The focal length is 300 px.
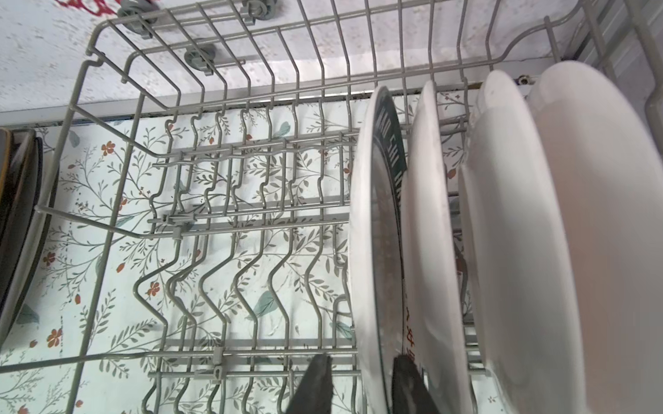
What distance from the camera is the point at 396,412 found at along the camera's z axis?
75 millimetres

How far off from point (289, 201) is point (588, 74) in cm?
24.3

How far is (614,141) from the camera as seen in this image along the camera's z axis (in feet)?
0.268

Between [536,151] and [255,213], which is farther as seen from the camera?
[255,213]

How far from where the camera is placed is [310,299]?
0.263 meters

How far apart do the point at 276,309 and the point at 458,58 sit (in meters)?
0.288

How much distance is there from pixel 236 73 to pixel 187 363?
0.280 metres

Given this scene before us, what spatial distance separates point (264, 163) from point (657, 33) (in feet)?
1.175

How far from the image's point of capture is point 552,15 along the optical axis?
10.13 inches

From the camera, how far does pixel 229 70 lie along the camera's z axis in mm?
348

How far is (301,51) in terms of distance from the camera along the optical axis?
0.321 m

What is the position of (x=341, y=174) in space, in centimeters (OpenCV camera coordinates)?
(1.0, -2.9, 28.7)

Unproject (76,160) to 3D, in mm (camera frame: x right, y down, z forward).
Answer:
(-303, -53, 391)

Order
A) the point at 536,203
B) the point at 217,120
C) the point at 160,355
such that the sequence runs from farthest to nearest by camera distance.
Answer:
the point at 217,120 > the point at 160,355 > the point at 536,203

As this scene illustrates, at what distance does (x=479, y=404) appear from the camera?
0.690ft

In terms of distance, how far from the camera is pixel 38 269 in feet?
1.161

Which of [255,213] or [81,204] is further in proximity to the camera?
[81,204]
